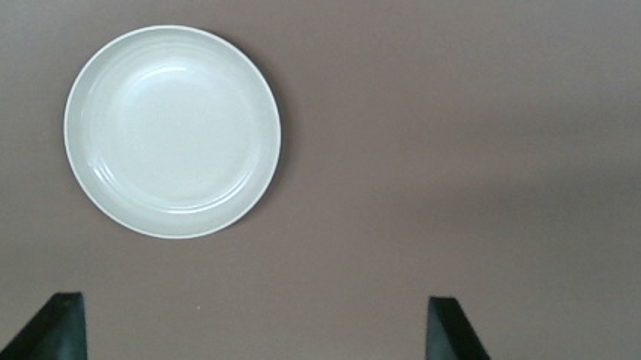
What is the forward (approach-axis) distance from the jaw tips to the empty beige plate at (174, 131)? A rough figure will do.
The empty beige plate at (174, 131): 38 cm.

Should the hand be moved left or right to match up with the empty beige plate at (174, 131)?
Left, I think.

